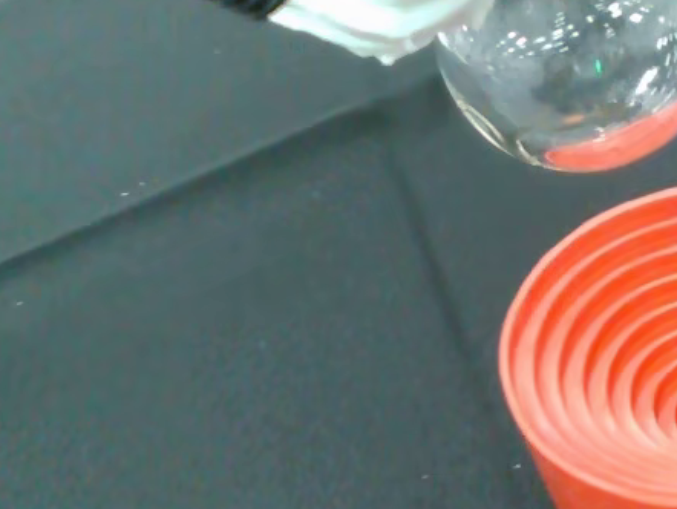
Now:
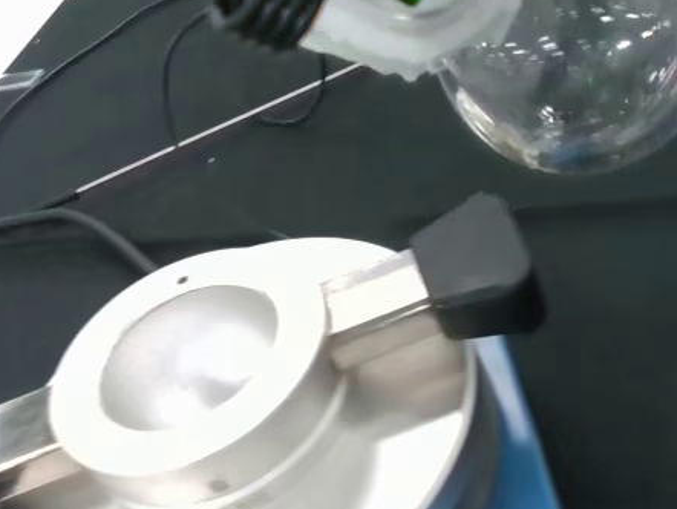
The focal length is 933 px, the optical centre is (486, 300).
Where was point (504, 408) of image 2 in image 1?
out of view
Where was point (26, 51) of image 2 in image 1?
out of view
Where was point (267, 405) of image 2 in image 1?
out of view
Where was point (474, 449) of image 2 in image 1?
out of view
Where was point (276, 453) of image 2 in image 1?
out of view
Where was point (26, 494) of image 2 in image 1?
out of view
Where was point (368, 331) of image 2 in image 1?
out of view
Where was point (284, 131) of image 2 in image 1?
out of view
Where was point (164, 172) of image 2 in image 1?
out of view
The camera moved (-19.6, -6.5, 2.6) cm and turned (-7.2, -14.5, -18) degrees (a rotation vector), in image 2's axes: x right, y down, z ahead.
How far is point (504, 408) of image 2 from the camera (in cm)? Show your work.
In image 1: out of view, so can't triangulate
Depth by eye ≈ 28.7 cm
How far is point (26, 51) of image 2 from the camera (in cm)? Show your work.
In image 1: out of view, so can't triangulate
Depth by eye ≈ 69.7 cm
